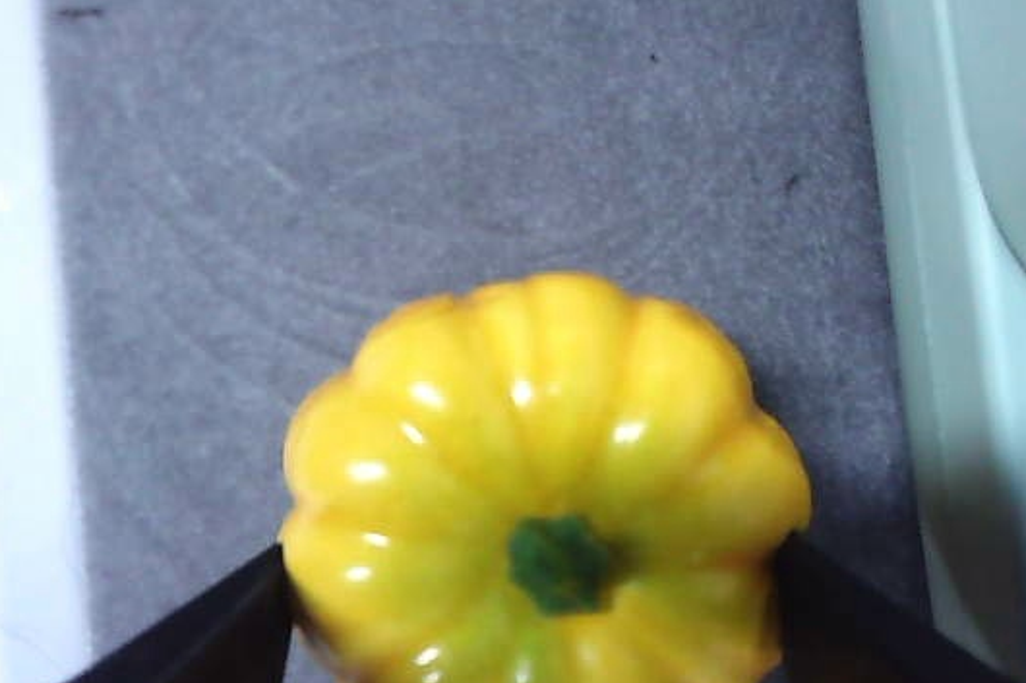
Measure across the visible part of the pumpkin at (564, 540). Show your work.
Actual size: about 6.9 cm
Edge pixels: (292, 578), (810, 507)
Size in the image = sqrt((810 - 292)^2 + (578 - 507)^2) = 523 px
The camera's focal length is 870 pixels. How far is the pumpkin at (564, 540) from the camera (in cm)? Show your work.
Distance = focal length * actual size / size in the image = 870 * 6.9 / 523 = 11.5 cm
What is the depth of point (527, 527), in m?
0.11
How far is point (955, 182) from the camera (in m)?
0.12
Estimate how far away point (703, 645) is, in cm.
11.2
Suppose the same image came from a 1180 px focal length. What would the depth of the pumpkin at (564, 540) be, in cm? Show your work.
Distance = focal length * actual size / size in the image = 1180 * 6.9 / 523 = 15.6 cm
